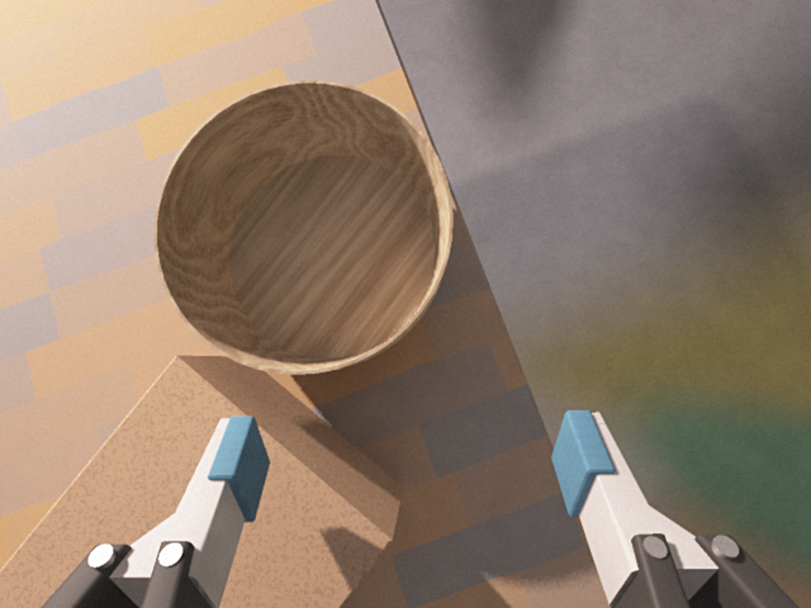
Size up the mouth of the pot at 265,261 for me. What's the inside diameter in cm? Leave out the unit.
11.4
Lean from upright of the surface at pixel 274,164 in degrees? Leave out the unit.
12
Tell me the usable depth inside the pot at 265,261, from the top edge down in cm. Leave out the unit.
5.3
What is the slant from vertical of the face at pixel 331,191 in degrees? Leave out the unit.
90
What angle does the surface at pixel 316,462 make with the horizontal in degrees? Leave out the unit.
90
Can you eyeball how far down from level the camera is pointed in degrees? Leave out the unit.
82
